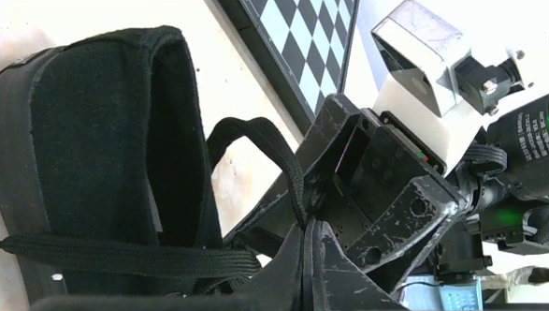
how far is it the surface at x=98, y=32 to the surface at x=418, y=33 That's roughly 15.8 cm.
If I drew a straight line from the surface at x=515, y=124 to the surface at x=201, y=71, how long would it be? About 20.2 cm apart.
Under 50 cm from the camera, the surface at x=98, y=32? yep
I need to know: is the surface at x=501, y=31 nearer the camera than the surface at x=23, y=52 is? nope
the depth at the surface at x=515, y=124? Roughly 22.0 cm.
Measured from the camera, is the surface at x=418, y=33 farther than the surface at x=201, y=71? nope
